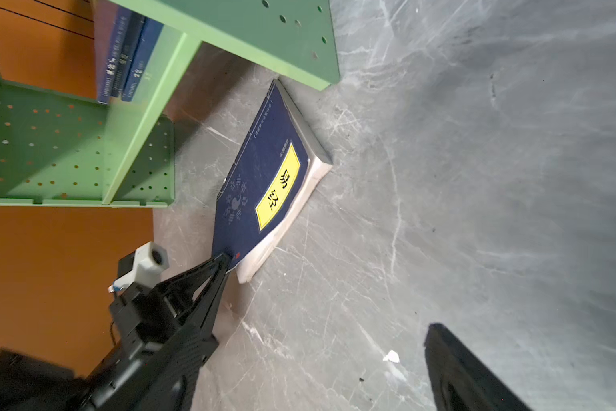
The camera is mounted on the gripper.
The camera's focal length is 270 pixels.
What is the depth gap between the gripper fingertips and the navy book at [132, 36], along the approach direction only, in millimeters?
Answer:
177
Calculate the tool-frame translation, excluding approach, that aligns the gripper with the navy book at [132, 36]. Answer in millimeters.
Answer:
137 left, then 89 up
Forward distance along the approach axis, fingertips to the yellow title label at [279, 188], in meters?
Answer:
0.179
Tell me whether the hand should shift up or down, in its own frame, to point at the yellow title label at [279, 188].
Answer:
down
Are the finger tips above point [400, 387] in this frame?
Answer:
yes
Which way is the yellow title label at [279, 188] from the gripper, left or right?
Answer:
left
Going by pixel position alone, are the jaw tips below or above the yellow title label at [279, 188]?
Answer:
below
